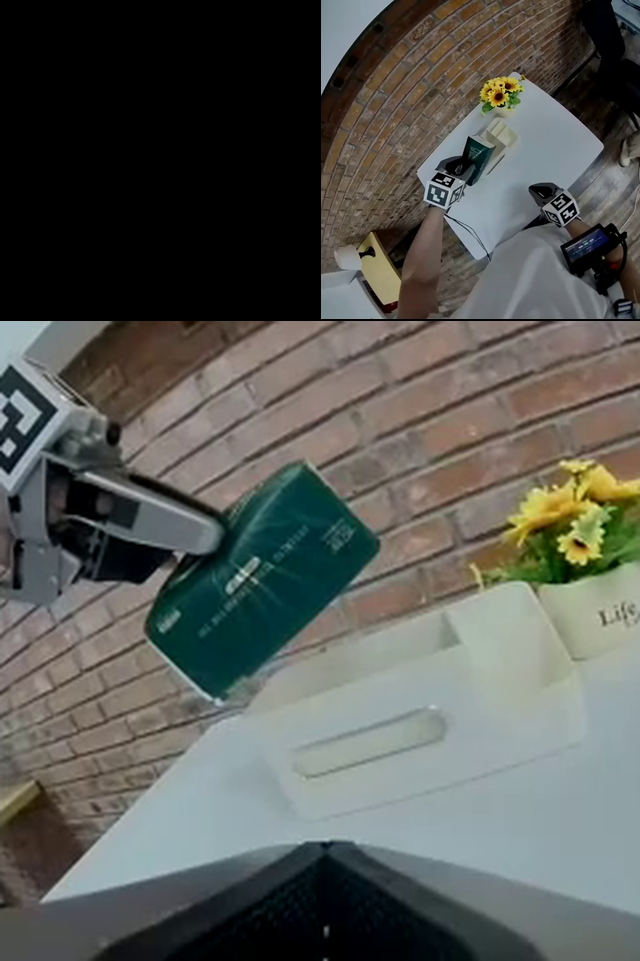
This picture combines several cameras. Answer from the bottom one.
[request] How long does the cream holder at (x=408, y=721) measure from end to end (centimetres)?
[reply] Approximately 24.1 centimetres
